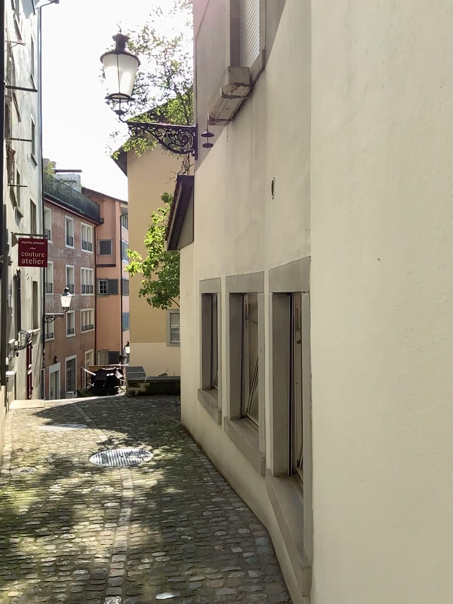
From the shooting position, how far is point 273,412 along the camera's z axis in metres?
3.31

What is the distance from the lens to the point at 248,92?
12.5ft

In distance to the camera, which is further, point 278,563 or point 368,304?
point 278,563

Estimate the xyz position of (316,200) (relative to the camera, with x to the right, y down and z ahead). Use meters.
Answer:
(0.35, -0.39, 1.98)

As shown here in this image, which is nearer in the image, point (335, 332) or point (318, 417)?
point (335, 332)

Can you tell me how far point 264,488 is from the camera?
325 cm

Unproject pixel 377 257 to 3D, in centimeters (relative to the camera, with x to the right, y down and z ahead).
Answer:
(39, -11, 132)

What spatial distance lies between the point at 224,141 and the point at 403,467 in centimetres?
410

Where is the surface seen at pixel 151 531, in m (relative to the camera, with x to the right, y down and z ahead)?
(-0.53, 1.61, 3.51)

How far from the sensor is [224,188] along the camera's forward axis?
4.72 meters

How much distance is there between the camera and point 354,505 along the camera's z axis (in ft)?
4.99

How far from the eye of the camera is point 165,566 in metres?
2.98

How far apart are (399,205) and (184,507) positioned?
3.42 m

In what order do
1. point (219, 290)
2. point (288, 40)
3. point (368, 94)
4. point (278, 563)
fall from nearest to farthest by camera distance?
point (368, 94) → point (288, 40) → point (278, 563) → point (219, 290)

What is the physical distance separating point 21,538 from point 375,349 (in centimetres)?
310

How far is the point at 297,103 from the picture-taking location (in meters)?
2.37

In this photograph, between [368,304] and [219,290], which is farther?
[219,290]

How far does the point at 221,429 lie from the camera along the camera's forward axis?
481 cm

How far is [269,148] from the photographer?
3236mm

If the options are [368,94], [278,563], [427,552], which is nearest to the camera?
[427,552]

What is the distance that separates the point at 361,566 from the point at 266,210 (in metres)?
2.32

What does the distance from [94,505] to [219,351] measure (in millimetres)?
1750

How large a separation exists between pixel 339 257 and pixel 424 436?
2.58 ft
